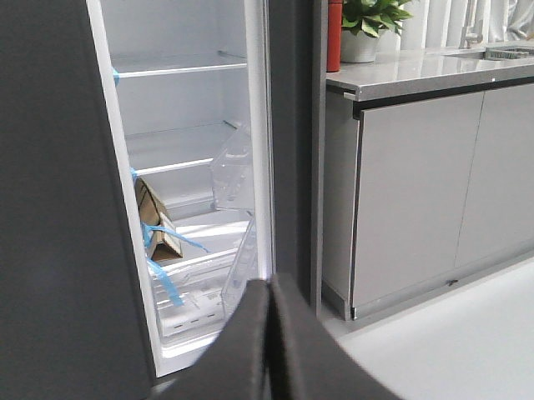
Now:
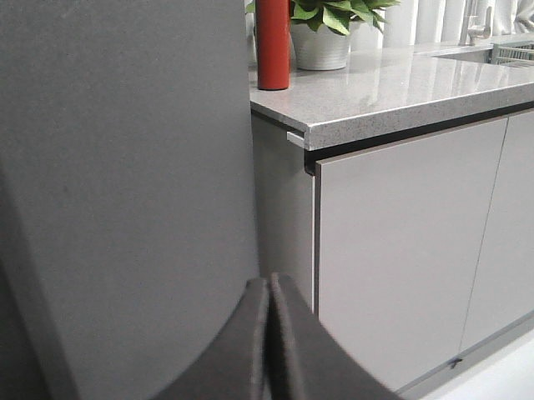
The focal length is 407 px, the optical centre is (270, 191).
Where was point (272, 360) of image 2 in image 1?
on the gripper
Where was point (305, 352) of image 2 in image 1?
on the gripper
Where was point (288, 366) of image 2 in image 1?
on the gripper
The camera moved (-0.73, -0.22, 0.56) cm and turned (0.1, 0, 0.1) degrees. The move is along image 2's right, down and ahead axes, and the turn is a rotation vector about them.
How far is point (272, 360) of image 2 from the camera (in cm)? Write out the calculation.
In image 1: it moves with the camera, so can't triangulate
Depth by eye ≈ 9.6 cm
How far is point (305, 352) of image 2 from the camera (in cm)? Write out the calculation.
In image 1: it moves with the camera, so can't triangulate
Depth by eye ≈ 7.6 cm
